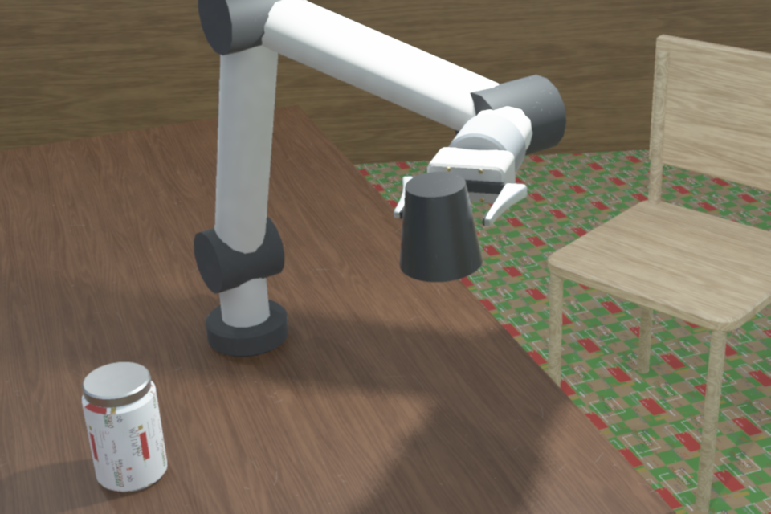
The image puts the spot at (190, 244) at a depth of 1.89 m.
distance from the cup at (438, 229) to the spot at (627, 199) is roughly 2.85 m
The nearer to the camera, of the spot at (218, 385) and the cup at (438, 229), is the cup at (438, 229).
In camera coordinates, the jar at (124, 426) has a depth of 1.26 m.
The spot at (351, 450) and the spot at (579, 258) differ in depth, and the closer of them is the spot at (351, 450).
The spot at (446, 132) appears at a camera distance of 4.13 m.
As for the spot at (627, 199) and the spot at (250, 275), the farther away is the spot at (627, 199).
Going straight from the spot at (446, 132) to the jar at (124, 426) covers 2.99 m.
